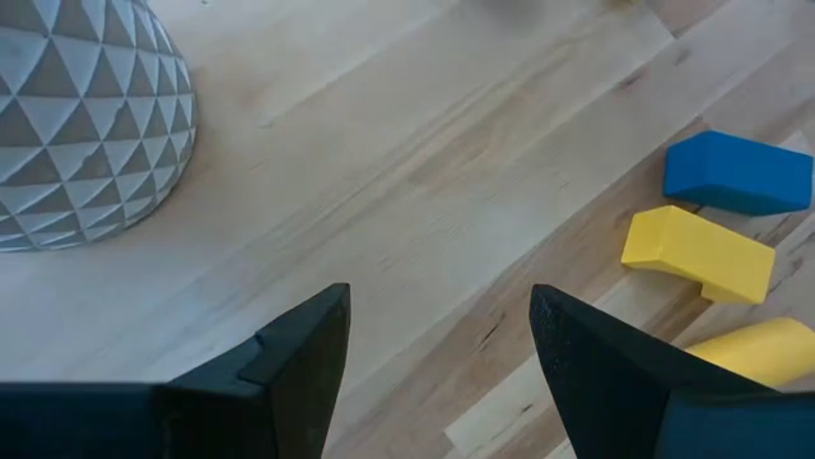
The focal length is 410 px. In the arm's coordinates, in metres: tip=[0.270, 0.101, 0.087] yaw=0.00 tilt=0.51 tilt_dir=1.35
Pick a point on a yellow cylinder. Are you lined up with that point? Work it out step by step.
Yellow cylinder: pixel (765, 351)
Where the gripper would land: (408, 301)
Error right in the image ≈ 0.175 m
Error up in the image ≈ -0.025 m
Image right, in the arm's axes = (cos(yaw), sin(yaw)) = (cos(0.00), sin(0.00)) = (1.000, 0.000)
Image up, in the arm's axes = (-sin(yaw), cos(yaw)) = (0.000, 1.000)
Move = error right × image right + error up × image up = 0.175 × (1.000, 0.000) + (-0.025) × (0.000, 1.000) = (0.175, -0.025) m
Target = tip + move = (0.270, 0.101) + (0.175, -0.025) = (0.445, 0.076) m
Distance to move = √(0.175² + (-0.025)²) = 0.177 m
Lined up (within 0.02 m)? 0.177 ≥ 0.02, so no
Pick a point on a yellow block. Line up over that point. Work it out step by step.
Yellow block: pixel (678, 244)
Where the gripper would land: (408, 301)
Error right in the image ≈ 0.129 m
Error up in the image ≈ 0.027 m
Image right, in the arm's axes = (cos(yaw), sin(yaw)) = (cos(0.00), sin(0.00)) = (1.000, 0.000)
Image up, in the arm's axes = (-sin(yaw), cos(yaw)) = (0.000, 1.000)
Move = error right × image right + error up × image up = 0.129 × (1.000, 0.000) + 0.027 × (0.000, 1.000) = (0.129, 0.027) m
Target = tip + move = (0.270, 0.101) + (0.129, 0.027) = (0.399, 0.128) m
Distance to move = √(0.129² + 0.027²) = 0.132 m
Already lined up (within 0.02 m)? 0.132 ≥ 0.02, so no
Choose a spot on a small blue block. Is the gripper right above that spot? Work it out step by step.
Small blue block: pixel (734, 174)
Where the gripper would land: (408, 301)
Error right in the image ≈ 0.163 m
Error up in the image ≈ 0.063 m
Image right, in the arm's axes = (cos(yaw), sin(yaw)) = (cos(0.00), sin(0.00)) = (1.000, 0.000)
Image up, in the arm's axes = (-sin(yaw), cos(yaw)) = (0.000, 1.000)
Move = error right × image right + error up × image up = 0.163 × (1.000, 0.000) + 0.063 × (0.000, 1.000) = (0.163, 0.063) m
Target = tip + move = (0.270, 0.101) + (0.163, 0.063) = (0.433, 0.164) m
Distance to move = √(0.163² + 0.063²) = 0.175 m
Lined up (within 0.02 m)? 0.175 ≥ 0.02, so no
